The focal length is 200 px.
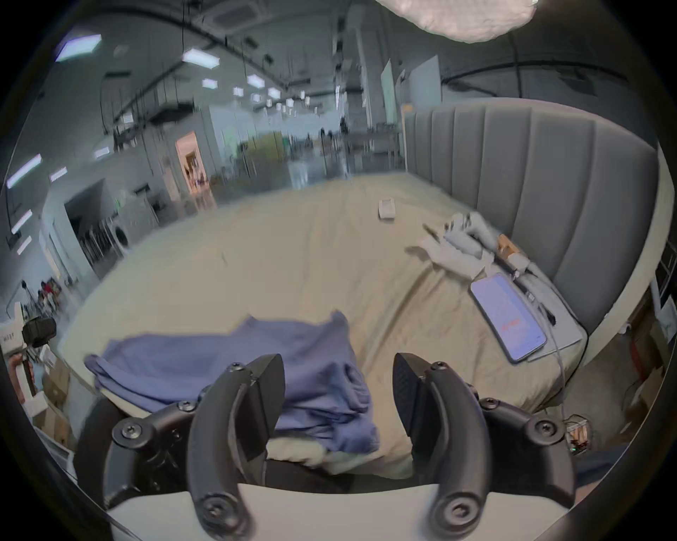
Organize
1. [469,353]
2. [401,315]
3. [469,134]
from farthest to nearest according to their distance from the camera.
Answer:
[469,134], [401,315], [469,353]

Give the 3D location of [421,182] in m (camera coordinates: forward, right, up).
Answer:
(0.787, 0.369, 0.392)

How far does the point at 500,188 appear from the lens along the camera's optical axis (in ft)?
1.245

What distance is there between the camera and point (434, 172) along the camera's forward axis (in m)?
0.711

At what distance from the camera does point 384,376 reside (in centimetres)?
22.3

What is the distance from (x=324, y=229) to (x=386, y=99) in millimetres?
4386

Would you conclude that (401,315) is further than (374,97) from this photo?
No

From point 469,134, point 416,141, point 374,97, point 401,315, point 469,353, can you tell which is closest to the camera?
point 469,353

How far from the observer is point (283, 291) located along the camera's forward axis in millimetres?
374

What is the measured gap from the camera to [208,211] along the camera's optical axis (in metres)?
1.043

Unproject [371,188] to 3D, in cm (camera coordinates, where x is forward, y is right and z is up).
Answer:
(80.2, 13.8, 35.2)

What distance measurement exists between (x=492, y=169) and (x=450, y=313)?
0.429 metres

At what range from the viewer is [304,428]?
0.543 ft

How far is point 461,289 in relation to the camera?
0.311 metres

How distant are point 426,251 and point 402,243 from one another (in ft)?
0.213

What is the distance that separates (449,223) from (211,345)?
56.5 cm

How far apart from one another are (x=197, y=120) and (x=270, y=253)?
8173 millimetres

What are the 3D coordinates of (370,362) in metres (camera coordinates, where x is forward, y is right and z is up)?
(0.241, 0.041, -0.119)

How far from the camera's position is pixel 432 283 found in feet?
1.089

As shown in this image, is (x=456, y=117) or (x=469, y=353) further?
(x=456, y=117)

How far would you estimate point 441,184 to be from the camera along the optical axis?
26.67 inches

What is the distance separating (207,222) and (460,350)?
109.4 centimetres

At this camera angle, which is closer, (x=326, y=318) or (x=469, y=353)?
(x=469, y=353)
